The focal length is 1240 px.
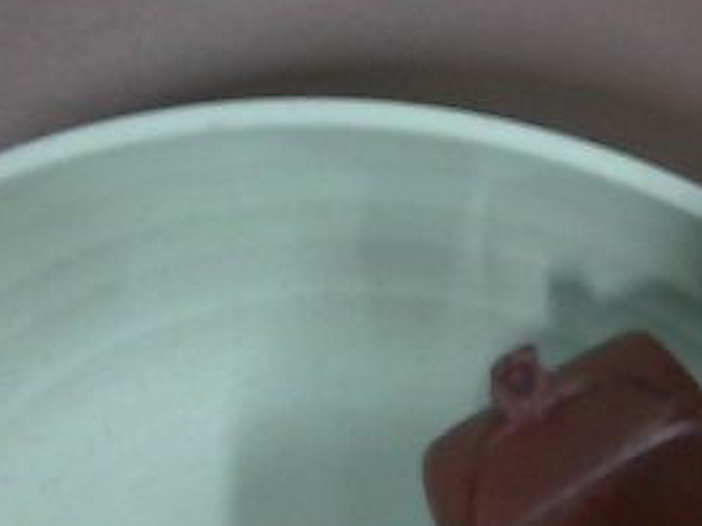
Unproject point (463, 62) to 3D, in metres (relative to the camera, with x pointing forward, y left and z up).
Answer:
(0.163, -0.015, 0.026)

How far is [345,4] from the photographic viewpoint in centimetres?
16.4

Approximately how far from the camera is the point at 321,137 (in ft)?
0.461

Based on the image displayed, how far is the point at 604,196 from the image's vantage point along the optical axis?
0.460 feet

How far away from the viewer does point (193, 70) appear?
16.8 cm

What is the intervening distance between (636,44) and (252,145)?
0.174 feet

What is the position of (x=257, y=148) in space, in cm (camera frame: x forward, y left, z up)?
(14.3, 1.0, 1.3)

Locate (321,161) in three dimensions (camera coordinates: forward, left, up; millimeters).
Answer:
(147, 3, 12)

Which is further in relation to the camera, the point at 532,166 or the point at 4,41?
the point at 4,41

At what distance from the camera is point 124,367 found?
0.170 m

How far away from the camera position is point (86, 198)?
0.496 ft

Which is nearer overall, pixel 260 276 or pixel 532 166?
pixel 532 166

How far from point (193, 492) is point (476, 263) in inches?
2.01

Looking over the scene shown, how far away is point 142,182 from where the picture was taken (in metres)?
0.149

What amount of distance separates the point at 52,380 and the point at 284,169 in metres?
0.046

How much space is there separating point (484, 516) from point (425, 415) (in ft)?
0.127

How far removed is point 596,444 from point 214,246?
0.190ft

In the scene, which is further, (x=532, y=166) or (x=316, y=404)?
(x=316, y=404)

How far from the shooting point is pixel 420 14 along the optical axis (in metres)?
0.162

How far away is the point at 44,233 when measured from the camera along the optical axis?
0.156m

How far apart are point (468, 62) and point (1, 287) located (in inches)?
2.58
